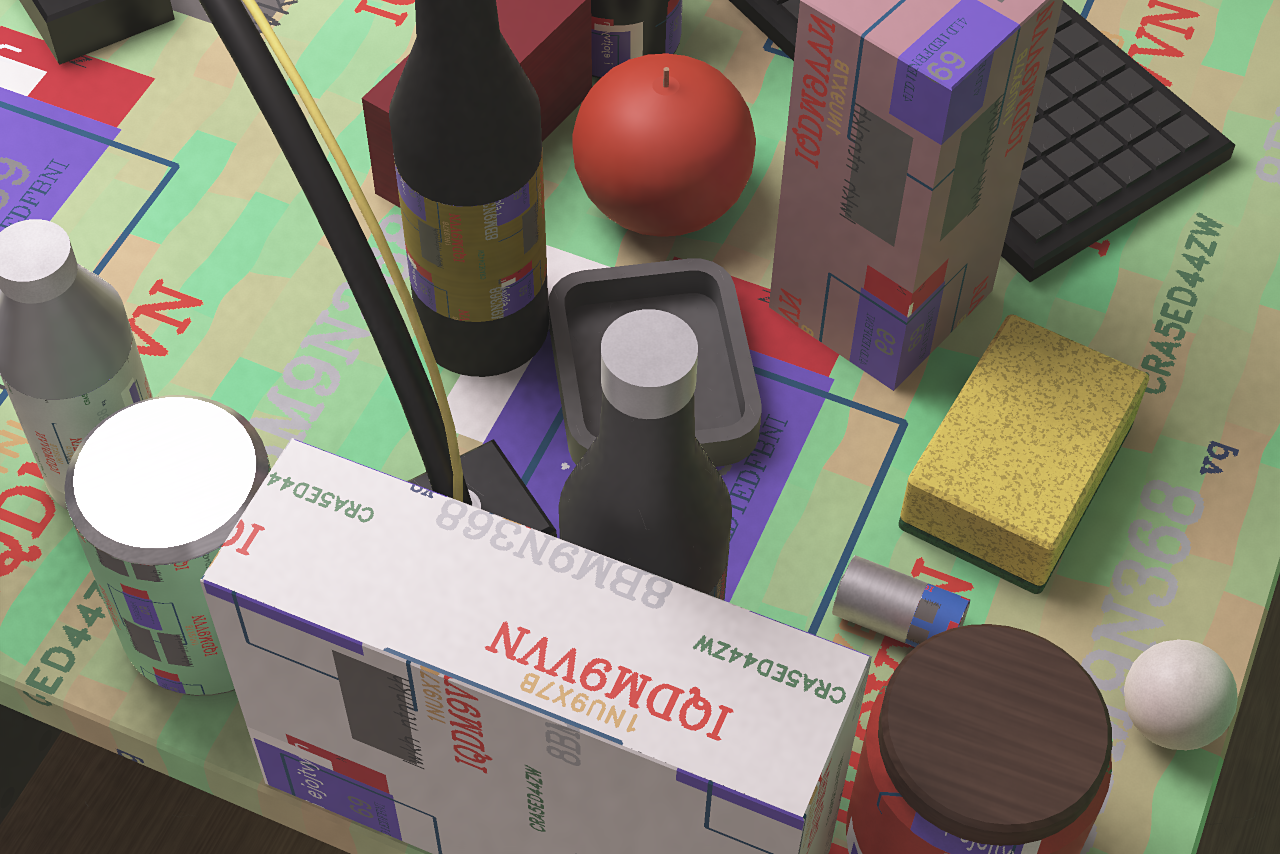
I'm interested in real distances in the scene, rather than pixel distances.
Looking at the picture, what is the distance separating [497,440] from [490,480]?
0.076m

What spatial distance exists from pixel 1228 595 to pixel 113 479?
1.478ft

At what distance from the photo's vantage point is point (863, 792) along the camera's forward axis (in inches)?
28.92

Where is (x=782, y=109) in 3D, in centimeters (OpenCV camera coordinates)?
(7.0, -15.5, 100.6)

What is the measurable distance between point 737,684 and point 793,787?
0.039m

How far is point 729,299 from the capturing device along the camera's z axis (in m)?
0.914

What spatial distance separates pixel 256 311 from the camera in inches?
36.66

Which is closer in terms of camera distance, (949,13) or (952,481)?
(949,13)

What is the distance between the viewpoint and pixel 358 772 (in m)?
0.748

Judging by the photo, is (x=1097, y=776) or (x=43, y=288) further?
(x=43, y=288)

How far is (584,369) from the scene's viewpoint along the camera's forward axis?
35.86 inches

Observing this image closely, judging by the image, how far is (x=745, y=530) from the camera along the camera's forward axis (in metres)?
0.868

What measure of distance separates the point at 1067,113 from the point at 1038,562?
258 millimetres

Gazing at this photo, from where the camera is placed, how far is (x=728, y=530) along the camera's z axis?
705 millimetres

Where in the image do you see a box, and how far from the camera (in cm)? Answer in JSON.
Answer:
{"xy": [516, 681], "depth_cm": 65.0}

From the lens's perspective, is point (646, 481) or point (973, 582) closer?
point (646, 481)

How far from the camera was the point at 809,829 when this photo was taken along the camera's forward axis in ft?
2.152

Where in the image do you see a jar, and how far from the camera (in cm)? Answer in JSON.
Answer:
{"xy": [982, 750], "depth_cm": 69.9}

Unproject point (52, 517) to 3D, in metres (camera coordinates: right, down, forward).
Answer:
(-0.248, 0.038, 0.868)
